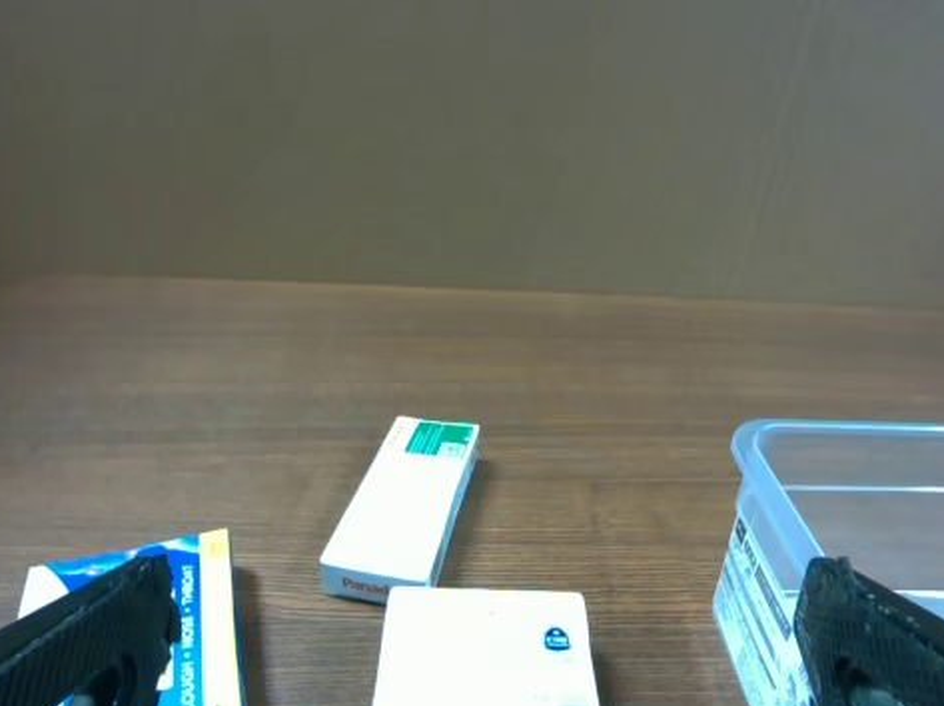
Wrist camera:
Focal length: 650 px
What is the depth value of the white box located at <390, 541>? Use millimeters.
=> 301 millimeters
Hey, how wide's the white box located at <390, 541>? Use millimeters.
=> 52 millimeters
